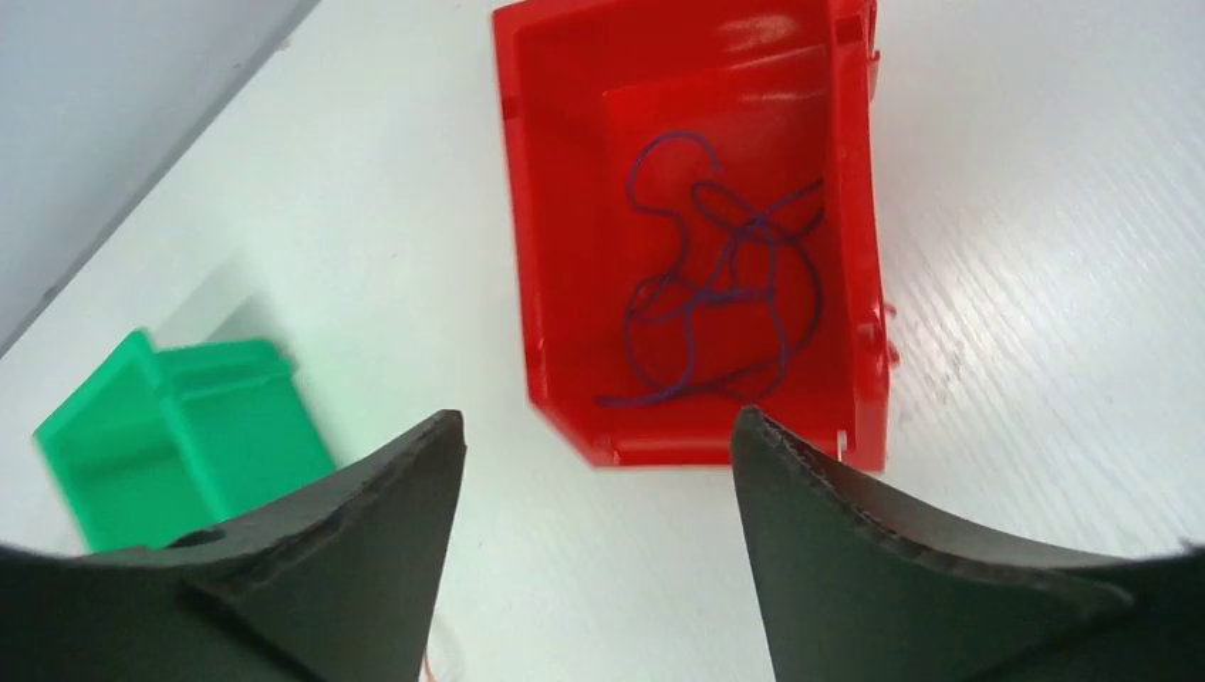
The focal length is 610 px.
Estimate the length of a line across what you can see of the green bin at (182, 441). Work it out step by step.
Actual size ≈ 14.0 cm
Edge pixels: (58, 479), (290, 378)
Size in the image = √((290 - 58)² + (479 - 378)²) = 253 px
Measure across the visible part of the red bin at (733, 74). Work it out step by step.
Actual size ≈ 12.2 cm
Edge pixels: (516, 244), (874, 226)
Size in the image = √((874 - 516)² + (244 - 226)²) = 358 px
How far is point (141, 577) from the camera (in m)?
0.045
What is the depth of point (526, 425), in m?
0.318
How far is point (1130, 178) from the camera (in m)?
0.216
